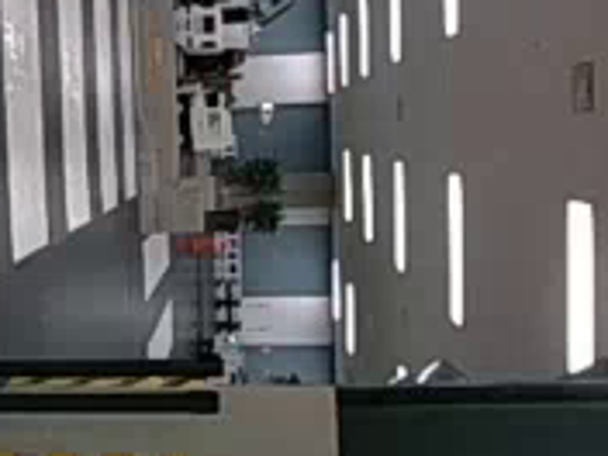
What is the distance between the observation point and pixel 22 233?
3099 mm

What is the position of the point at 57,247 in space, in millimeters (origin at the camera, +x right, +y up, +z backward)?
(-1252, -102, -3672)

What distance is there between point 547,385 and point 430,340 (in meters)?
6.092

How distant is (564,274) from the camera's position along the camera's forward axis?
14.709 feet

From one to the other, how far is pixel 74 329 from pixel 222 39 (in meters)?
6.028

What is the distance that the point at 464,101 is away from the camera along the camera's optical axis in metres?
6.210

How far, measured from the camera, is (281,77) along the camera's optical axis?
10.810m

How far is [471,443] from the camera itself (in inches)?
61.50

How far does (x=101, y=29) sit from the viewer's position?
15.999ft

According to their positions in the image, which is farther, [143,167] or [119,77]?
[143,167]

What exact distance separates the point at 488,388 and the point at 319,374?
31.918 ft

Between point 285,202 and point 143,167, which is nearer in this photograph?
point 143,167

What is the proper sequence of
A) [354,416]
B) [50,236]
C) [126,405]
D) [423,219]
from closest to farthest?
[354,416] → [126,405] → [50,236] → [423,219]

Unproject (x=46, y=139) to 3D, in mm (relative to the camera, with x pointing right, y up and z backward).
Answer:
(-1250, 426, -3483)

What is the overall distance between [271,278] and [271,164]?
1639mm

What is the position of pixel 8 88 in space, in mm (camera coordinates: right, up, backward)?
(-1222, 579, -2925)

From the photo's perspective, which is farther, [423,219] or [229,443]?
[423,219]

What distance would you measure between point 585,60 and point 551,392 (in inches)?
113.40

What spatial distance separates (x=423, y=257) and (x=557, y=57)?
3665mm

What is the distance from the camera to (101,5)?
4887 millimetres

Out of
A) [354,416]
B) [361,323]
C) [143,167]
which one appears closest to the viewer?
[354,416]

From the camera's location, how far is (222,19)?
9170 mm

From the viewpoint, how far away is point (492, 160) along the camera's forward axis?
18.509 ft
